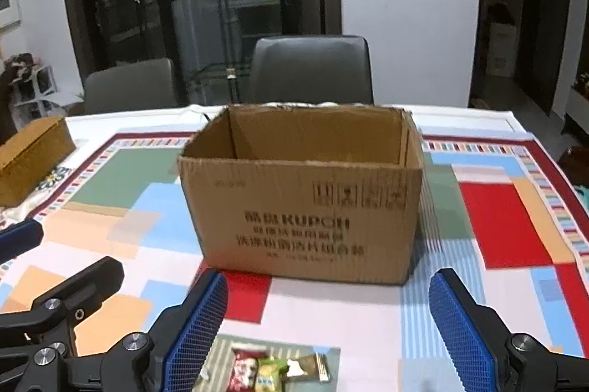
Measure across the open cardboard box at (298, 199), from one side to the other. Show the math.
Real size ≈ 20.4 cm
Opposite edges: (294, 278), (304, 106)
Size in the image = √((304 − 294)² + (278 − 106)²) = 172 px
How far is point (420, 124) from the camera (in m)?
0.693
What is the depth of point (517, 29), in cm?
285.8
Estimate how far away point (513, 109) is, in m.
2.525
